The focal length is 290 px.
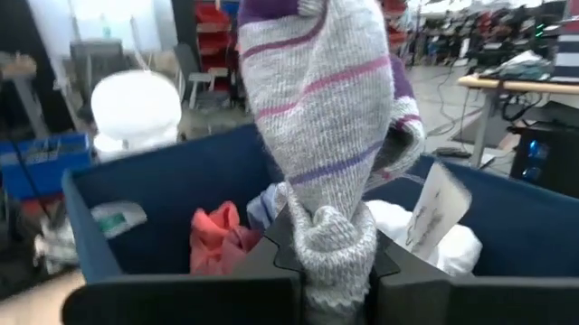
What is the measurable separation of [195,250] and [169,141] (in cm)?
157.2

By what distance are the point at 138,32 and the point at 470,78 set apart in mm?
3799

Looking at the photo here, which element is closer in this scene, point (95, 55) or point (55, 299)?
point (55, 299)

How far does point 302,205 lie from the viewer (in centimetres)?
7.9

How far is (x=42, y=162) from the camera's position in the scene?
1.59 metres

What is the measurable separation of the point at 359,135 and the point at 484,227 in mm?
246

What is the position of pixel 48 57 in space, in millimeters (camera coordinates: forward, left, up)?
(2890, 2421, 1075)

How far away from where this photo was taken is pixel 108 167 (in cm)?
31.4

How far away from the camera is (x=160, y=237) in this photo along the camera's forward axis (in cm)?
37.0

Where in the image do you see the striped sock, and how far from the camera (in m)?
(330, 236), 0.064 m

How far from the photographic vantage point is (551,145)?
181.0cm

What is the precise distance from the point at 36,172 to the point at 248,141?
5.808 ft

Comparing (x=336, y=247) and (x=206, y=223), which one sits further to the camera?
(x=206, y=223)

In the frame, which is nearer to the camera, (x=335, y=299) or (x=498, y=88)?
(x=335, y=299)

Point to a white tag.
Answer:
[435, 212]

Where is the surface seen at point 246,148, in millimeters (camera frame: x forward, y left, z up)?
(440, 67, 25)

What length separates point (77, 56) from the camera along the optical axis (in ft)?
10.02

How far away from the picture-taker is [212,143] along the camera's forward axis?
1.309 ft

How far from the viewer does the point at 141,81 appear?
58.84 inches
